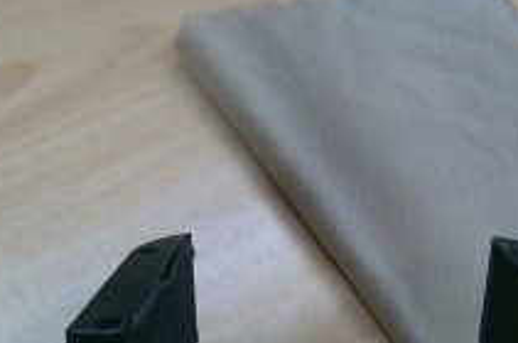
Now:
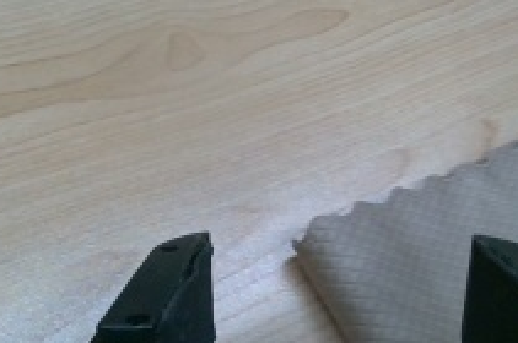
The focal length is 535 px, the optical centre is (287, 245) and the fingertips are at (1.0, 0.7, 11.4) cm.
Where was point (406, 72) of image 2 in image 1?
out of view
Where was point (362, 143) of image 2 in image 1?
out of view
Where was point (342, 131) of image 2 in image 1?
out of view
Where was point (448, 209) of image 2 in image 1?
[313, 20]
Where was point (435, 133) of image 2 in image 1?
out of view
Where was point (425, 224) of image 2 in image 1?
[293, 30]
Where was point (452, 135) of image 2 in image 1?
out of view
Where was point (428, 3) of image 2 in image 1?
out of view
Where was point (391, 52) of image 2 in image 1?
out of view
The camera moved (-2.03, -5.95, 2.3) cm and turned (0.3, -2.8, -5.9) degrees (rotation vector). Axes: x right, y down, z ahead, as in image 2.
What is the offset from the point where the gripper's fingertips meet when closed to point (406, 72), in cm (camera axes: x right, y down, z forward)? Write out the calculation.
In image 1: out of view, so can't triangulate
Estimated depth: about 17.3 cm
Right of the camera = (x - centre x) * depth / focal length = (406 - 287) * 17.3 / 535 = 3.8 cm
Down from the camera = (y - centre y) * depth / focal length = (72 - 245) * 17.3 / 535 = -5.6 cm
From the fingertips = (right, down, depth) - fingertips = (3.8, -5.6, 17.3) - (1.0, 0.7, 11.4) = (2.8, -6.3, 5.9) cm
Is that point where the fingertips would close? no
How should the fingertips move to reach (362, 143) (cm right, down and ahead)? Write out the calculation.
In image 1: out of view, so can't triangulate
Estimated depth: about 15.7 cm
Right of the camera = (x - centre x) * depth / focal length = (362 - 287) * 15.7 / 535 = 2.2 cm
Down from the camera = (y - centre y) * depth / focal length = (143 - 245) * 15.7 / 535 = -3.0 cm
From the fingertips = (right, down, depth) - fingertips = (2.2, -3.0, 15.7) - (1.0, 0.7, 11.4) = (1.2, -3.7, 4.3) cm
Is that point where the fingertips would close? no
